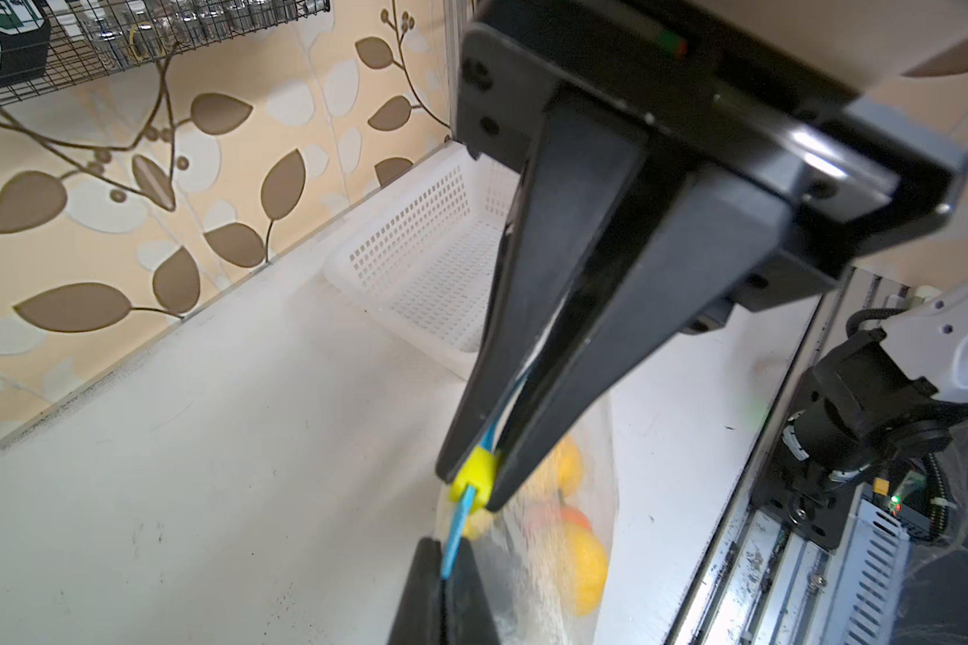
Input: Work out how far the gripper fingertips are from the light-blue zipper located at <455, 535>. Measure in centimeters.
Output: About 1.4 cm
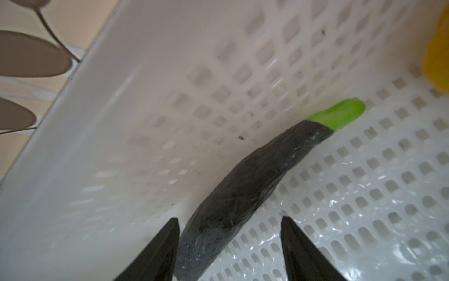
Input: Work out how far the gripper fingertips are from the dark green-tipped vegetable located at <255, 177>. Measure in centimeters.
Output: About 3.1 cm
